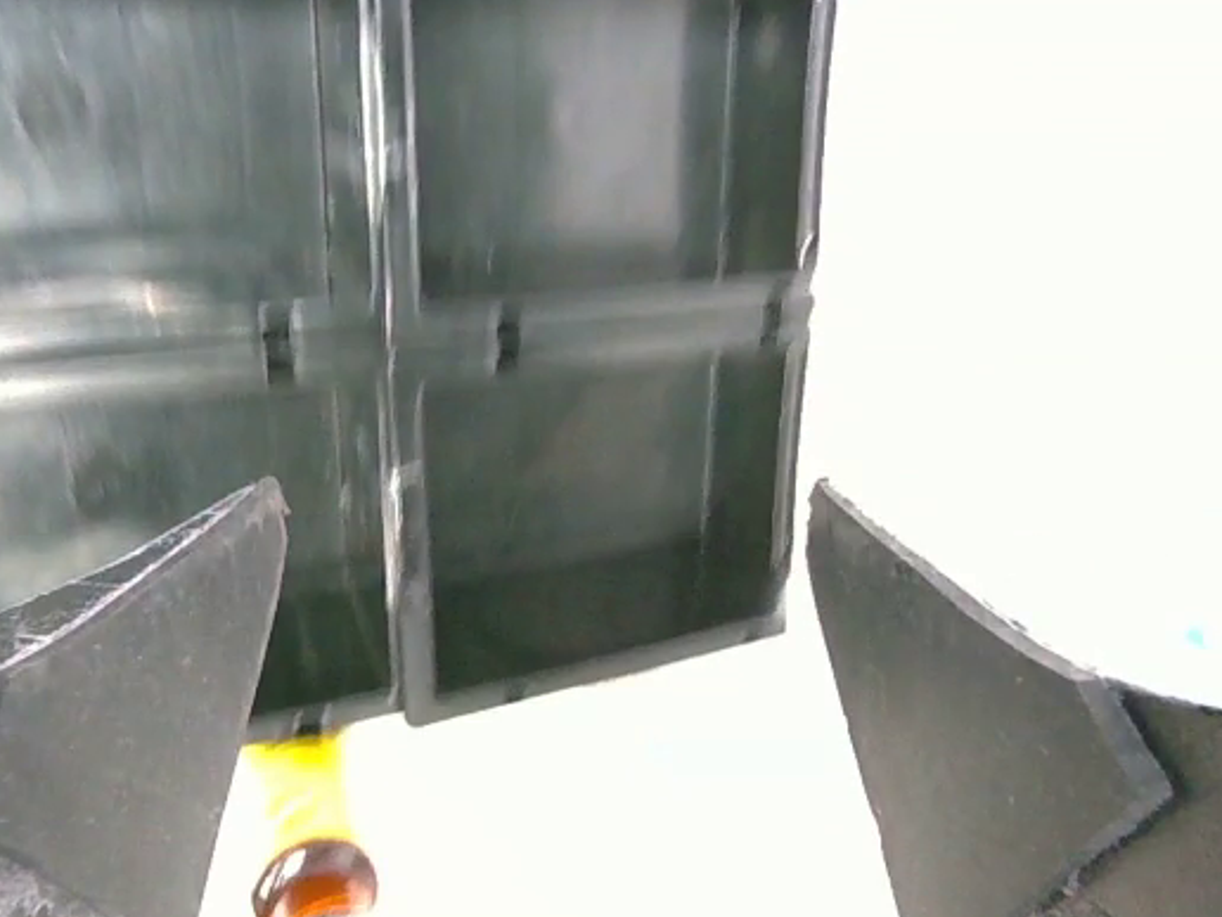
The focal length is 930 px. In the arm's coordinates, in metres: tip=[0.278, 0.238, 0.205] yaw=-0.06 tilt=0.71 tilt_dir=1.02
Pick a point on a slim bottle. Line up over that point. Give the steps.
Slim bottle: at (306, 885)
Where the gripper would land: (390, 369)
Gap right in the image ≈ -0.035 m
Gap up in the image ≈ -0.137 m
Image right, in the arm's axes = (cos(yaw), sin(yaw)) = (cos(-0.06), sin(-0.06)) = (0.998, -0.060)
Image up, in the arm's axes = (-sin(yaw), cos(yaw)) = (0.060, 0.998)
Move = gap right × image right + gap up × image up = -0.035 × (0.998, -0.060) + (-0.137) × (0.060, 0.998) = (-0.043, -0.135) m
New position = tip + move = (0.278, 0.238) + (-0.043, -0.135) = (0.235, 0.103) m
Distance to move = √((-0.043)² + (-0.135)²) = 0.142 m
Lined up before the move (within 0.02 m)? 0.142 ≥ 0.02, so no
